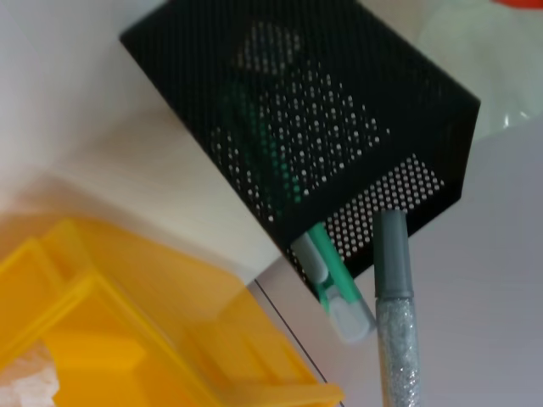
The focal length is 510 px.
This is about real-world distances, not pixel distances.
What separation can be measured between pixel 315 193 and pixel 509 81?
0.249m

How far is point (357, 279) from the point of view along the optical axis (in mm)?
413

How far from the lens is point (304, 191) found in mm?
149

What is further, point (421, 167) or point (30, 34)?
point (421, 167)

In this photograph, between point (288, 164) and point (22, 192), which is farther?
point (22, 192)

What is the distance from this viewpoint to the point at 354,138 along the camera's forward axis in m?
0.150

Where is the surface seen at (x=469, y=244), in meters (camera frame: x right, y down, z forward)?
(0.142, 0.029, 0.382)

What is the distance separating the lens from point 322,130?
0.154m

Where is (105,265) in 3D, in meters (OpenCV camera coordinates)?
(-0.066, 0.023, 0.198)

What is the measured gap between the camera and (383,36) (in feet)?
0.525

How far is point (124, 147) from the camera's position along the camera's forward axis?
23.5cm

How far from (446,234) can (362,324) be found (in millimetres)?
226

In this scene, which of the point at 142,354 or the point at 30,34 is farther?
the point at 142,354

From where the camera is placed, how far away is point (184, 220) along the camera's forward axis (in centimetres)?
30.5

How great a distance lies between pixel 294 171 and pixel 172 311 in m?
0.105

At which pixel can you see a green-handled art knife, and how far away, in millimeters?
[321,264], 192 millimeters

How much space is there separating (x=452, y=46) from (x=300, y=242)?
0.195 meters

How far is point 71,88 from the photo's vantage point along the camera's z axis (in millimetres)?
197
